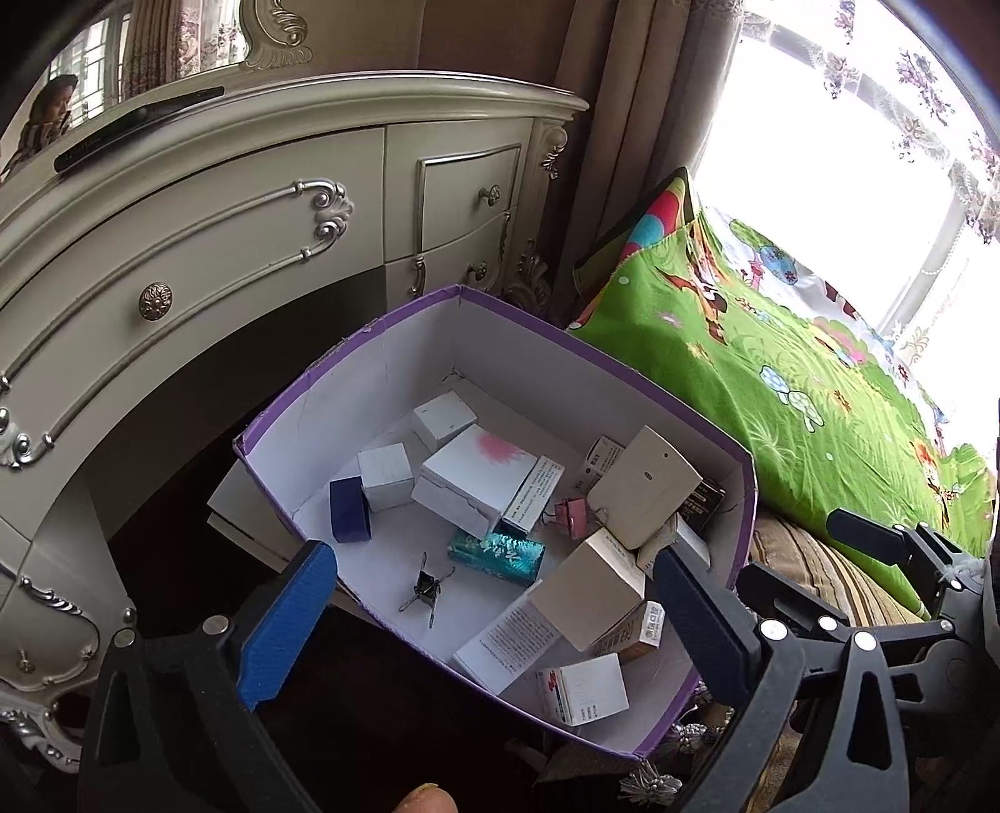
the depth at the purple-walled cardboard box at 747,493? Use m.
0.244 metres
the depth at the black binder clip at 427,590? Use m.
0.262 metres
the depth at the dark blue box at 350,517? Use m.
0.279 metres
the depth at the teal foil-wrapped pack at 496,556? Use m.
0.276 metres
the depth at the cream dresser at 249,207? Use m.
0.212 metres
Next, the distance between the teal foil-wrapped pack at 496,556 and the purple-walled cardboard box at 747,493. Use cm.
19.8 centimetres
